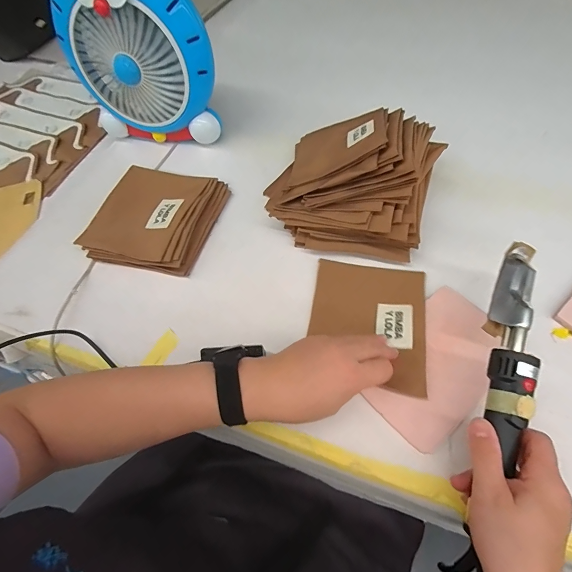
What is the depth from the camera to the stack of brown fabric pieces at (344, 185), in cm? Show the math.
Edge pixels: (263, 192), (427, 192)
Real size across the view ~ 23.4 cm
Apparent size = 427 - 263 = 164 px
Focal length ~ 350 px
Depth = focal length * real size / apparent size = 350 * 23.4 / 164 = 49.9 cm
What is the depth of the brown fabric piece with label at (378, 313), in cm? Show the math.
Edge pixels: (389, 268), (390, 390)
Real size across the view ~ 14.7 cm
Apparent size = sqrt((390 - 389)**2 + (390 - 268)**2) = 122 px
Depth = focal length * real size / apparent size = 350 * 14.7 / 122 = 42.2 cm
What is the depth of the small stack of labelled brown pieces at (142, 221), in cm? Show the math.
Edge pixels: (74, 243), (230, 191)
Real size across the view ~ 24.6 cm
Apparent size = sqrt((230 - 74)**2 + (243 - 191)**2) = 164 px
Depth = focal length * real size / apparent size = 350 * 24.6 / 164 = 52.5 cm
